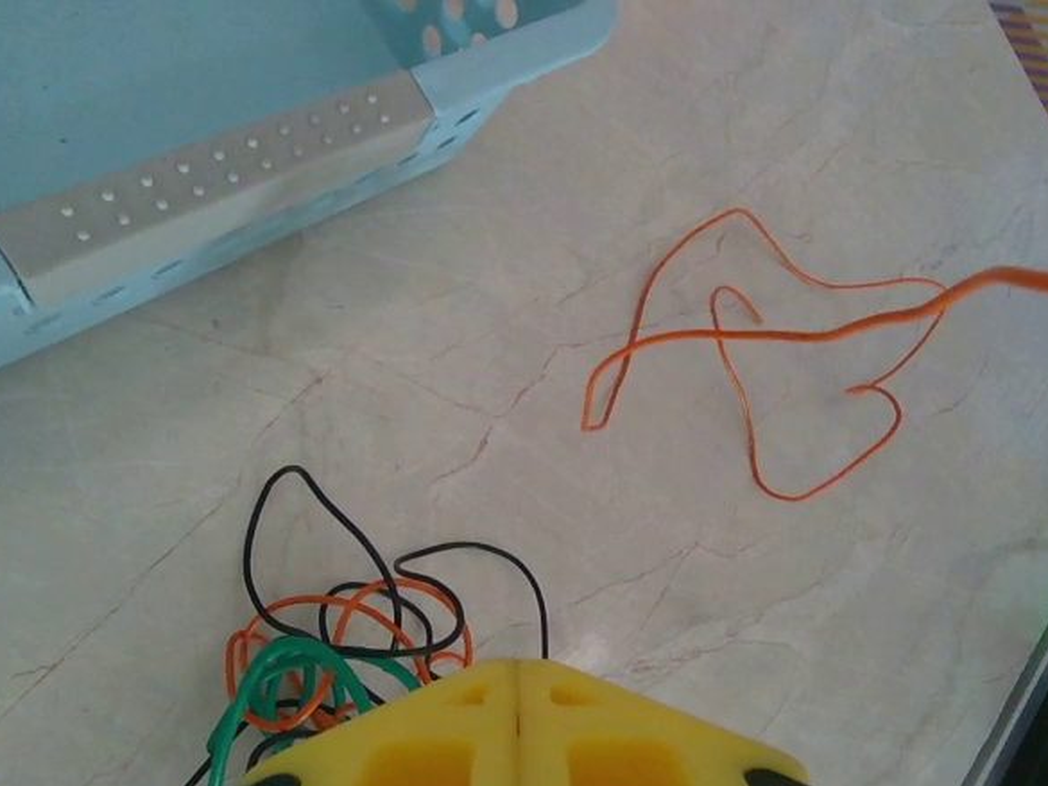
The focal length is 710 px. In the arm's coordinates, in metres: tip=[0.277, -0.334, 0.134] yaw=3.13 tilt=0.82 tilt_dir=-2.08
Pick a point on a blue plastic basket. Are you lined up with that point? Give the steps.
Blue plastic basket: at (138, 144)
Going straight down, the gripper lands at: (343, 656)
Error right in the picture ≈ -0.061 m
Error up in the picture ≈ 0.134 m
Picture right, in the arm's axes = (cos(yaw), sin(yaw)) = (cos(3.13), sin(3.13)) = (-1.000, 0.012)
Picture up, in the arm's axes = (-sin(yaw), cos(yaw)) = (-0.012, -1.000)
Move = error right * picture right + error up * picture up = -0.061 * (-1.000, 0.012) + 0.134 * (-0.012, -1.000) = (0.059, -0.135) m
New position = tip + move = (0.277, -0.334) + (0.059, -0.135) = (0.336, -0.469) m
Distance to move = sqrt(0.059^2 + (-0.135)^2) = 0.147 m
Lined up (within 0.02 m)? 0.147 >= 0.02, so no
